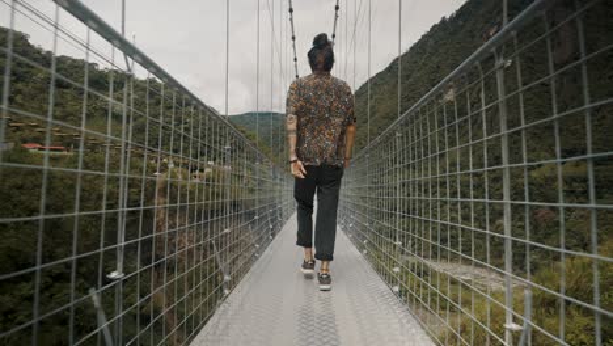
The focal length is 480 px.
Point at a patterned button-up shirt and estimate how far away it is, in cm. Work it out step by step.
Location: (321, 118)
Edge pixels: (320, 74), (322, 163)
Apparent span = sqrt((322 - 320)**2 + (163 - 74)**2) = 89 px
True span ~ 63.0 cm
Depth = focal length * true span / apparent span = 480 * 63.0 / 89 = 339.8 cm
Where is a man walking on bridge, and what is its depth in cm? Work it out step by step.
Location: (320, 155)
Edge pixels: (320, 288), (322, 34)
Apparent span = sqrt((322 - 320)**2 + (288 - 34)**2) = 254 px
True span ~ 180.6 cm
Depth = focal length * true span / apparent span = 480 * 180.6 / 254 = 341.3 cm
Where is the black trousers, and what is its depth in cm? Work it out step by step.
Location: (324, 209)
Edge pixels: (317, 258), (320, 165)
Apparent span = sqrt((320 - 317)**2 + (258 - 165)**2) = 93 px
True span ~ 67.0 cm
Depth = focal length * true span / apparent span = 480 * 67.0 / 93 = 345.8 cm
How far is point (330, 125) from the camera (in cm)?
337.8
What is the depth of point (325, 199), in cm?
343.7
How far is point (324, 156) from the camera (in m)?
3.347
